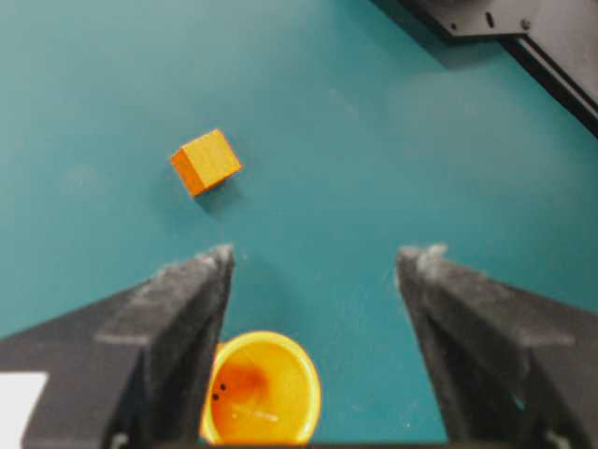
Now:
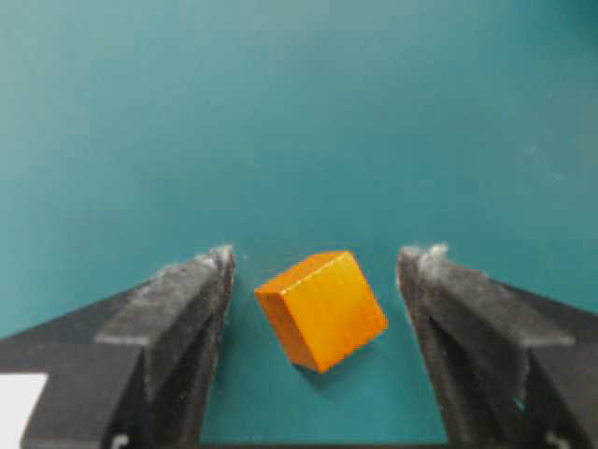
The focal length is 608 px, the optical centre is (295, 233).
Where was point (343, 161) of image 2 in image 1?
[218, 91]
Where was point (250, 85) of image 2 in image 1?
[164, 49]
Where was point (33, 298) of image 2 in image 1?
[49, 153]
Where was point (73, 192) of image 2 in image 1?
[69, 100]
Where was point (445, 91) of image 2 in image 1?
[276, 55]
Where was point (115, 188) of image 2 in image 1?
[91, 99]
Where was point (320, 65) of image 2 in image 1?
[202, 40]
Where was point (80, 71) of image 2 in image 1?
[71, 39]
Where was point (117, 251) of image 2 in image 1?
[93, 131]
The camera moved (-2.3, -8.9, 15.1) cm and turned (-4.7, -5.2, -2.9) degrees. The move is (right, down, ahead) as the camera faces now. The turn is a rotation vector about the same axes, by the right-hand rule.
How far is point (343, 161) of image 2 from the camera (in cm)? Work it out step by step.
Match in image 1: (218, 91)
Lens distortion: small
Corrected for the turn = (218, 91) rotated by (4.7, 5.2, 2.9) degrees = (281, 36)
Shift in y = 36 − 161 = -125 px
Pixels from centre = 36 − 233 = -197 px
Depth = (focal length × move down − pixels from centre × move ahead) / shift = (608 × (-8.9) − (-197) × 15.1) / (-125) = (-5411.2 − (-2974.7)) / (-125) = -2436.5 / (-125) = 19.5 cm
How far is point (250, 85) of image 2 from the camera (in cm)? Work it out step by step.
Match in image 1: (164, 49)
Lens distortion: small
Corrected for the turn = (164, 49) rotated by (4.7, 5.2, 2.9) degrees = (229, -9)
Shift in y = -9 − 85 = -94 px
Pixels from centre = -9 − 233 = -242 px
Depth = (focal length × move down − pixels from centre × move ahead) / shift = (608 × (-8.9) − (-242) × 15.1) / (-94) = (-5411.2 − (-3654.2)) / (-94) = -1757 / (-94) = 18.7 cm
